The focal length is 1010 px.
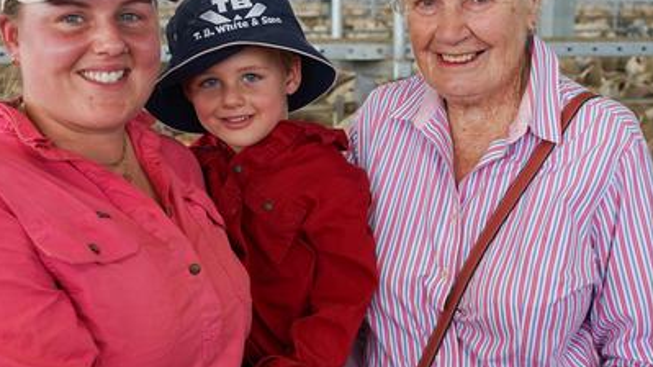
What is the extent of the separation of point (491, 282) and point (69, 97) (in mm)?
750

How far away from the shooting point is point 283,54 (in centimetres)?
192

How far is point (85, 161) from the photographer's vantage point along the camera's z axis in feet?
4.61

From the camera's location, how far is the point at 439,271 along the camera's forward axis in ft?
5.70

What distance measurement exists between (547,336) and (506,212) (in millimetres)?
224

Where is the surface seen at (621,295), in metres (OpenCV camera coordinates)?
(0.49, 0.19, 1.69)

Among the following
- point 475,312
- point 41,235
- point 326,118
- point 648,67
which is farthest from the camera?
point 648,67

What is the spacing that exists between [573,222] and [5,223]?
915 millimetres

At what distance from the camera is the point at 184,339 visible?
53.9 inches

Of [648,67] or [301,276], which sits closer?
[301,276]

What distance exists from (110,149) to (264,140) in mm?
433

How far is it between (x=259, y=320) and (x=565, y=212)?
1.89ft

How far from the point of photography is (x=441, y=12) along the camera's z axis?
5.67ft

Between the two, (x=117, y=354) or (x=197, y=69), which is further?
(x=197, y=69)

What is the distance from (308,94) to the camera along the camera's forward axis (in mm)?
2047

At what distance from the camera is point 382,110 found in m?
1.95

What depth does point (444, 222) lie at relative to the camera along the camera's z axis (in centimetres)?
176

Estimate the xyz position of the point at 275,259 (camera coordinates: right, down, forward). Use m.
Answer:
(-0.09, 0.13, 1.78)

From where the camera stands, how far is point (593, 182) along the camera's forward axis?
5.46 feet

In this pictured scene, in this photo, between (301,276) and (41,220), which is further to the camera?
(301,276)

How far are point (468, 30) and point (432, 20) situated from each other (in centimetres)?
7

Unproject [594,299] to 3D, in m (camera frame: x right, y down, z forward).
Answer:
(0.47, 0.20, 1.76)

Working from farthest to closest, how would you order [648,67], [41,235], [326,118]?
[648,67]
[326,118]
[41,235]
